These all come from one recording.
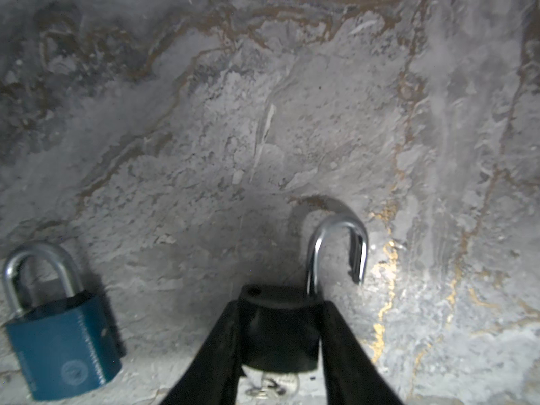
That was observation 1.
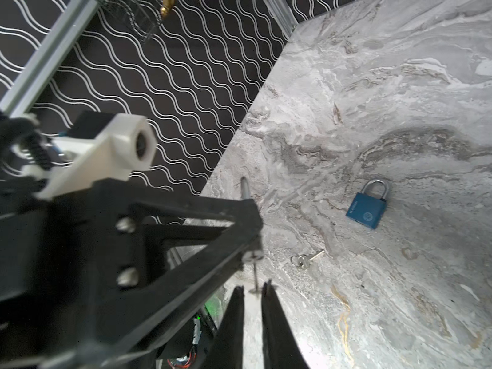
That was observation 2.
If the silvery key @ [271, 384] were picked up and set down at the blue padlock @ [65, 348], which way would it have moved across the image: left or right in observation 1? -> Left.
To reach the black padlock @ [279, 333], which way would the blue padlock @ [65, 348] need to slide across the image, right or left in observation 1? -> Right.
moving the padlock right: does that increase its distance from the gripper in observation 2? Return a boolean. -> True
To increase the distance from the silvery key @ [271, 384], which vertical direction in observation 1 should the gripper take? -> Up.
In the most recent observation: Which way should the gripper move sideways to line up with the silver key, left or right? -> Right.
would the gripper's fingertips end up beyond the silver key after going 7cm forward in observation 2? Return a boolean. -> False
